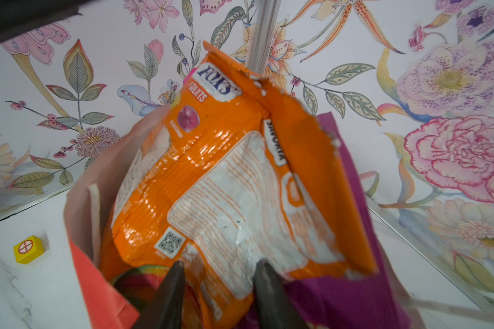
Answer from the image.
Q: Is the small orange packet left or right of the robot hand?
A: right
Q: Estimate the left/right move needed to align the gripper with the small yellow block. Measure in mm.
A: left: 313 millimeters
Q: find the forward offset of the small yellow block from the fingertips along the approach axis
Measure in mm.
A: 162 millimeters
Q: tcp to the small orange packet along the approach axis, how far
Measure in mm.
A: 20 millimeters
